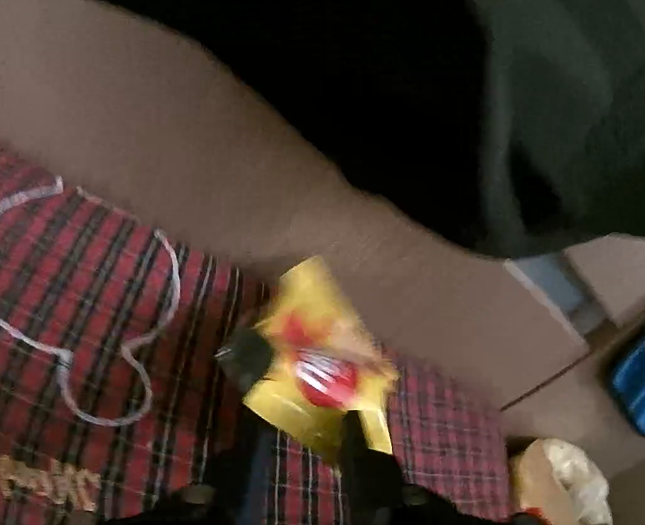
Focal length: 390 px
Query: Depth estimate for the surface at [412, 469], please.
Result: about 190 mm
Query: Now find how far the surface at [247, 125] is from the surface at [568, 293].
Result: about 217 mm
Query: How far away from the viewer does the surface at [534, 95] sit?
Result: about 104 mm
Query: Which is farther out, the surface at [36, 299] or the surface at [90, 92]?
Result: the surface at [90, 92]
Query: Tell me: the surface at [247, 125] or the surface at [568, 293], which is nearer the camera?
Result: the surface at [247, 125]
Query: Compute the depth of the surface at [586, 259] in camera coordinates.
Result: about 196 mm
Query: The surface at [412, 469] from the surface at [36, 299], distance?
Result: about 209 mm
